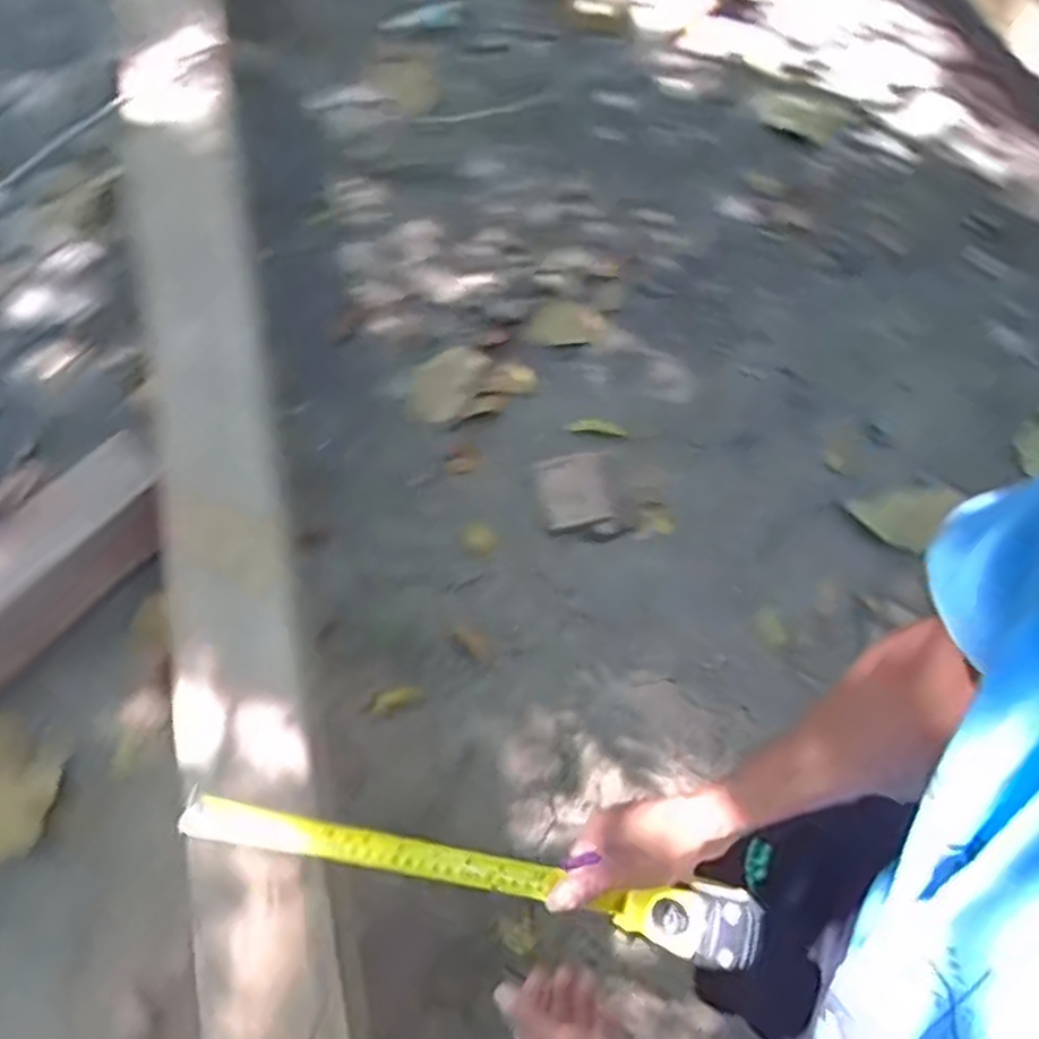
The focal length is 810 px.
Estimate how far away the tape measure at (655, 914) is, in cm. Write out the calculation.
Opposite edges: (194, 797), (759, 937)
Real size ≈ 40.9 cm
Size in the image = √((759 − 194)² + (937 − 797)²) = 582 px
Distance = focal length × real size / size in the image = 810 × 40.9 / 582 = 56.9 cm
